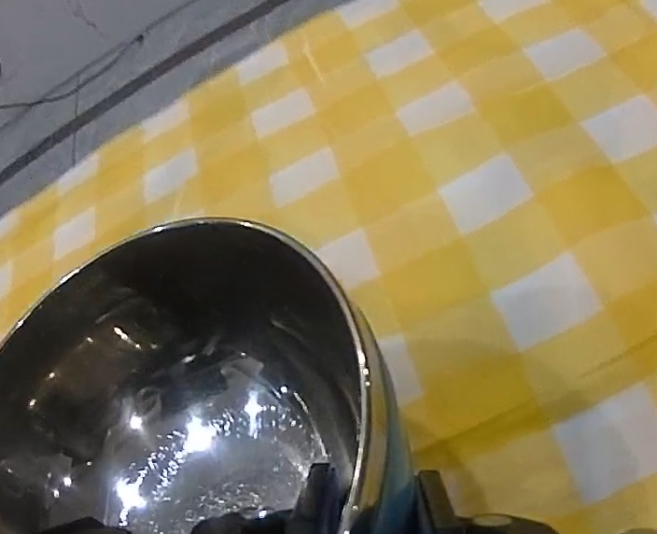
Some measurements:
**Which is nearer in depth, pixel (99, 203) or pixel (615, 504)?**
pixel (615, 504)

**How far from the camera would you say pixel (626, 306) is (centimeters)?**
20.8

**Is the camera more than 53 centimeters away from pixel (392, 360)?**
Nope

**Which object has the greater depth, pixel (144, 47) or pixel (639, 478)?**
pixel (144, 47)

